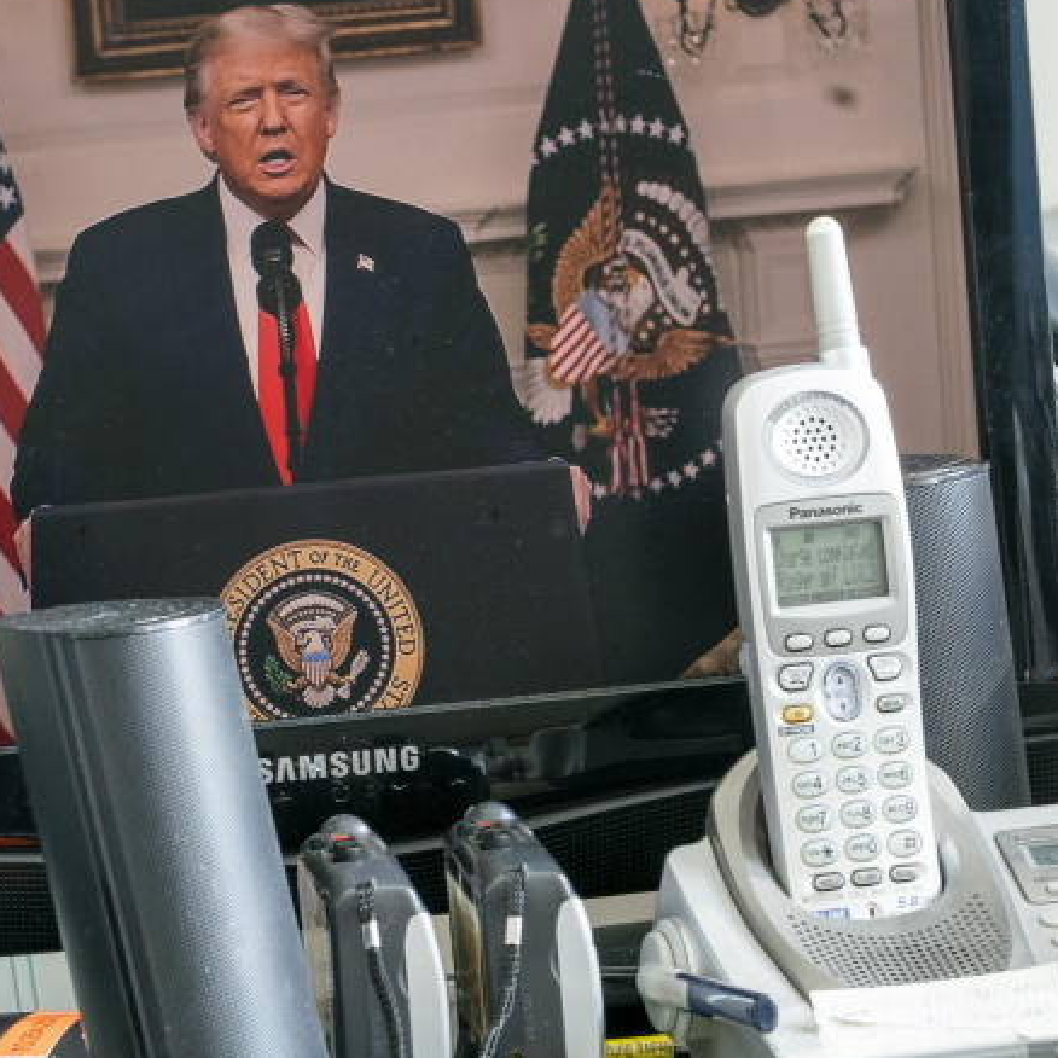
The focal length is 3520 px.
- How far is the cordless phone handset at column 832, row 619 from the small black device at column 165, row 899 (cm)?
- About 23.8 cm
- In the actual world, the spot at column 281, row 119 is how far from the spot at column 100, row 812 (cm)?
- About 28.2 cm
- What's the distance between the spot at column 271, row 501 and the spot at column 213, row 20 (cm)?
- About 16.0 cm
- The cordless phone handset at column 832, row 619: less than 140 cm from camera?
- Yes
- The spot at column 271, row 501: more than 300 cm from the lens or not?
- No
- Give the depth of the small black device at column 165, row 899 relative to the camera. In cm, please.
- About 98.0 cm
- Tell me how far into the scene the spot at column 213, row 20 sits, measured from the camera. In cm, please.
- About 116.1 cm
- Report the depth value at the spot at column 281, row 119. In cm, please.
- About 116.2 cm
